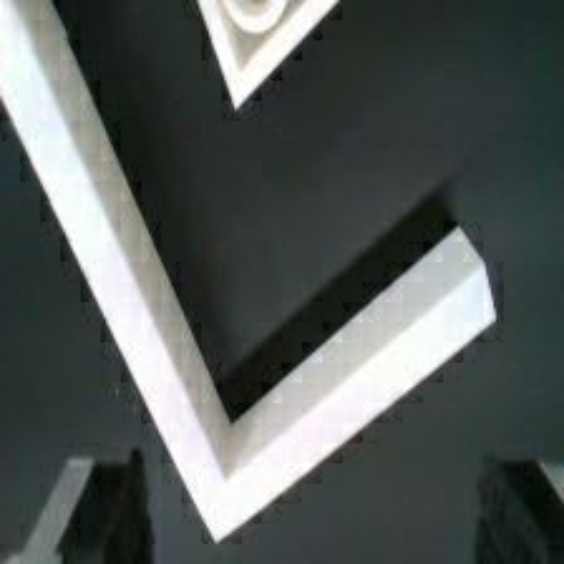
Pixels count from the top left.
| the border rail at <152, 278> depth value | 8.1 inches |
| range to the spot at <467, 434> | 10.1 inches |
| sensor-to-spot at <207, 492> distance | 8.9 inches |
